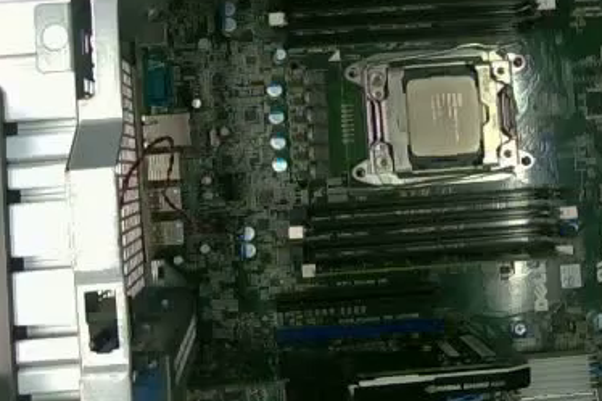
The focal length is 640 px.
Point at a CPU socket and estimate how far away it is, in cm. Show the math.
Location: (440, 107)
Edge pixels: (367, 120), (515, 111)
Size in pixels = sqrt((515 - 367)**2 + (120 - 111)**2) = 148 px
Actual size ~ 8.3 cm
Distance from the camera = focal length * actual size / size in pixels = 640 * 8.3 / 148 = 35.9 cm
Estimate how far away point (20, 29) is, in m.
0.375
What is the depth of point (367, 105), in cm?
35.5
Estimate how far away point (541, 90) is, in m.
0.361
